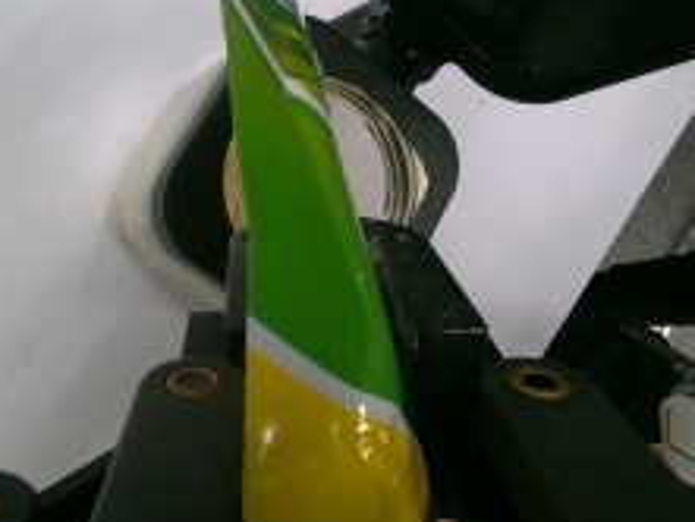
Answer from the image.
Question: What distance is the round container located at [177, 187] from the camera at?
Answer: 166 millimeters

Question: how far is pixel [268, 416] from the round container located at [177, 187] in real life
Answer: 109 millimeters

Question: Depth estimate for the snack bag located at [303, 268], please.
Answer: 78 millimeters

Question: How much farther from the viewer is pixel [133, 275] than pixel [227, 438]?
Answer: 170 millimeters

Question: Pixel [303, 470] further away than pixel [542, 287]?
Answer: no

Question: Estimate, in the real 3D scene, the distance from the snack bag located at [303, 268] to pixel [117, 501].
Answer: 32 millimeters

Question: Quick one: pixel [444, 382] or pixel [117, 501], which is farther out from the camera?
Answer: pixel [444, 382]

